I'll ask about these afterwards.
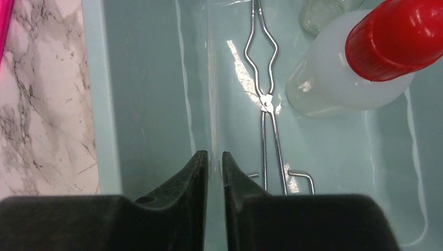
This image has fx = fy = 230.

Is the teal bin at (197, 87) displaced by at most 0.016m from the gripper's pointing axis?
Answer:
Nope
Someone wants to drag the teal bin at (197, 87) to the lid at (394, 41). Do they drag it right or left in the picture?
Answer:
Right
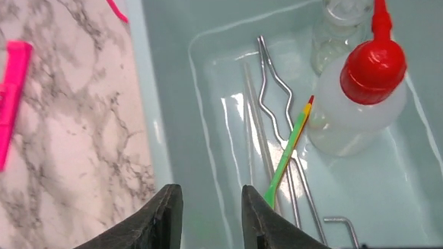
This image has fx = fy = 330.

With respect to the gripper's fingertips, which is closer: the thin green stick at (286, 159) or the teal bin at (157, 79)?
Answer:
The teal bin
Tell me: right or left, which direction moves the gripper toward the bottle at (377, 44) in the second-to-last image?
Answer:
Right
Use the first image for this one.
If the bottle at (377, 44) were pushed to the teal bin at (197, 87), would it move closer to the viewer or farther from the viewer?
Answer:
Farther
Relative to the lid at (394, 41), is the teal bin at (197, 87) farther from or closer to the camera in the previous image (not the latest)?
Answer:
Farther
